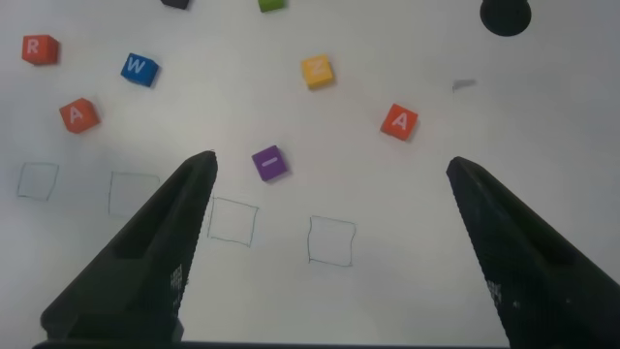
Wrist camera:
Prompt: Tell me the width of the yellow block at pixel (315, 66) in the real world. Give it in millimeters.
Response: 30 millimeters

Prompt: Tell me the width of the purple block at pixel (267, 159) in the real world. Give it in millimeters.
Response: 30 millimeters

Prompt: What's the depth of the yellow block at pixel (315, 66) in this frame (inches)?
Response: It's 13.9 inches away.

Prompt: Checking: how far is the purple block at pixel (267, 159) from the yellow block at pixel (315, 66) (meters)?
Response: Somewhere around 0.117 meters.

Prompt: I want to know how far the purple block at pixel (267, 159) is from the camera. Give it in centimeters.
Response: Close to 34.1 centimeters.

